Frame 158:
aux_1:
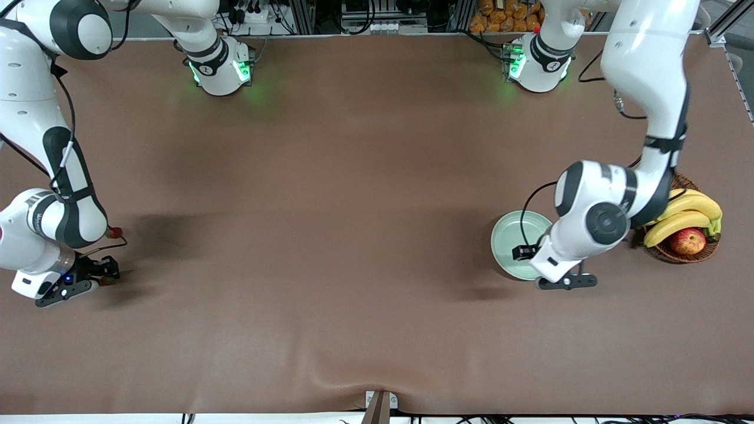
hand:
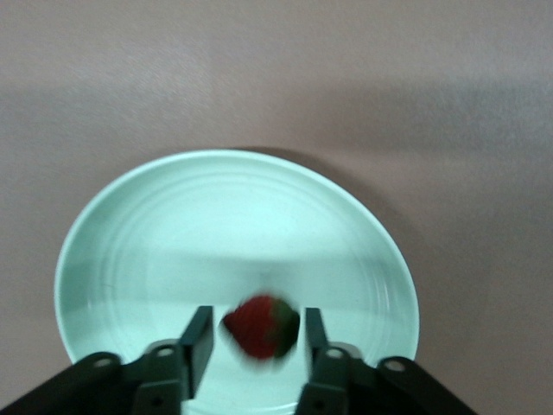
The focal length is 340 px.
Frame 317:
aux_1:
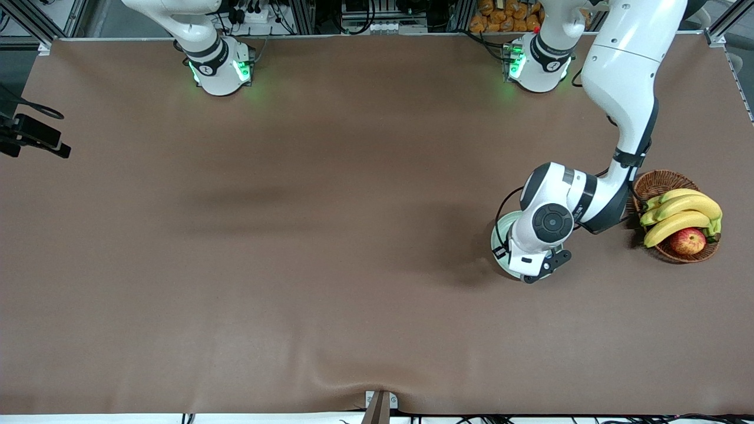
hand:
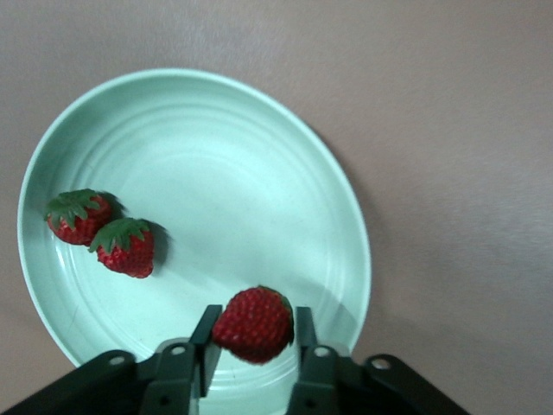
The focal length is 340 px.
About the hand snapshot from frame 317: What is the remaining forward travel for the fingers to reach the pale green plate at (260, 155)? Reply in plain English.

Ignoring sideways offset, the pale green plate at (260, 155) is ahead of the fingertips along the gripper's axis by 0.9 inches.

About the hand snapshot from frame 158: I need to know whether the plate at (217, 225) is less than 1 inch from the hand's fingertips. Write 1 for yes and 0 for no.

0

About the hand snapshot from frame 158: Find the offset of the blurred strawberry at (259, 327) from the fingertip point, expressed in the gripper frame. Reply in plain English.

The TCP reaches the blurred strawberry at (259, 327) after a tool-frame translation of 0.0 inches to the right, 0.2 inches up and 0.0 inches back.

